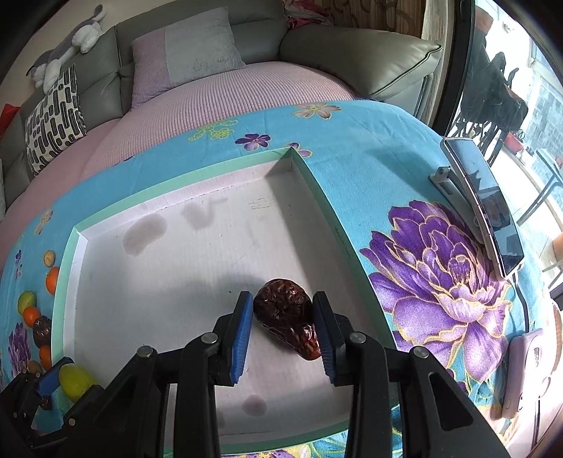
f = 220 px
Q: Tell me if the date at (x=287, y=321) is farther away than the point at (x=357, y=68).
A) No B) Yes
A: A
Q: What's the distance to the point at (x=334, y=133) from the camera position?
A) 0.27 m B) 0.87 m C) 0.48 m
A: A
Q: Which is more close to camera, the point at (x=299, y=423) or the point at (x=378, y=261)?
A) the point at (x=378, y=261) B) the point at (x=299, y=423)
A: B
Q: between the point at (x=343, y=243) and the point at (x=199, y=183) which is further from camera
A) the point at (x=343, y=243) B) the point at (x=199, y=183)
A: B
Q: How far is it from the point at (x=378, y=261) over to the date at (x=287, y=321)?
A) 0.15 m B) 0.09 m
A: B
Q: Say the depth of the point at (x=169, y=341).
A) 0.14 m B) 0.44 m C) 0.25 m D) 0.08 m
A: A
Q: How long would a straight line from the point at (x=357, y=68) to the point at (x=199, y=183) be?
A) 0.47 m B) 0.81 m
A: A
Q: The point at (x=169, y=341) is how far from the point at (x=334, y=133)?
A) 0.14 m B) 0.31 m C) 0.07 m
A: B
